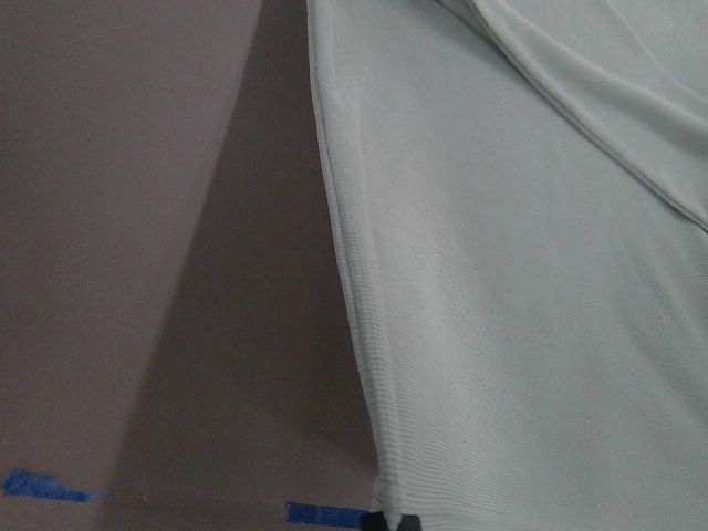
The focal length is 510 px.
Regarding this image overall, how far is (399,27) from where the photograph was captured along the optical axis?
36.2 cm

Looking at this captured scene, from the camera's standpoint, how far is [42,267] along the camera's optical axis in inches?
9.79

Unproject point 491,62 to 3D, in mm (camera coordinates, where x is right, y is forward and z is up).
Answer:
(105, 392, 157)

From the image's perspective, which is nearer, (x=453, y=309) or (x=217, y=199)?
(x=217, y=199)

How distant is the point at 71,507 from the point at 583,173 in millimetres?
406

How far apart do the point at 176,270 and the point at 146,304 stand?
2.3 cm

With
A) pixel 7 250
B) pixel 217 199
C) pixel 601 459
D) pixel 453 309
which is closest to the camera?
pixel 7 250

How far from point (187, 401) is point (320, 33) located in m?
0.228

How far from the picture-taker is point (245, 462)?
0.885ft

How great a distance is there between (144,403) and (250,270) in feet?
0.285

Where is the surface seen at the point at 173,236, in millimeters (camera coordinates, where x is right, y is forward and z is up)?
(-97, 276, 17)

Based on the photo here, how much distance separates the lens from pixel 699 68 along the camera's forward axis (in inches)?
19.85

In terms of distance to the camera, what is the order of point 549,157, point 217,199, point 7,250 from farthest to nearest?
point 549,157 → point 217,199 → point 7,250

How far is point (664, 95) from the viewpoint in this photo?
0.467 m

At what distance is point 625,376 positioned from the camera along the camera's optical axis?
0.392 m

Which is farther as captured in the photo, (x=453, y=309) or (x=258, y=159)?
(x=453, y=309)

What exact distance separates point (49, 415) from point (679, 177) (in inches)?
20.01

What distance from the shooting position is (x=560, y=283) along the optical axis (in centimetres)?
38.2

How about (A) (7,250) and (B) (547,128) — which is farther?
(B) (547,128)

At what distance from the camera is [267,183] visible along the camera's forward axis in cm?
30.2

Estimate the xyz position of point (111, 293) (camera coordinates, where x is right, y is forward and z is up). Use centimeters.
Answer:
(-12.2, 25.9, -1.3)

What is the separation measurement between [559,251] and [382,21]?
21.0 cm

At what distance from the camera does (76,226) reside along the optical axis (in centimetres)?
25.8
